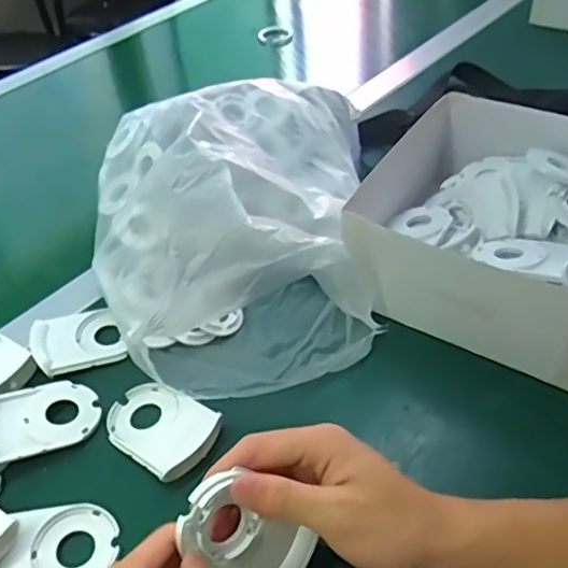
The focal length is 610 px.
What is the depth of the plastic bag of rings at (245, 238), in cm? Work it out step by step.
Opposite edges: (241, 79), (241, 397)
Physical size: about 26.9 cm
Apparent size = 397 - 79 = 318 px
Distance from the camera = focal length * physical size / apparent size = 610 * 26.9 / 318 = 51.6 cm
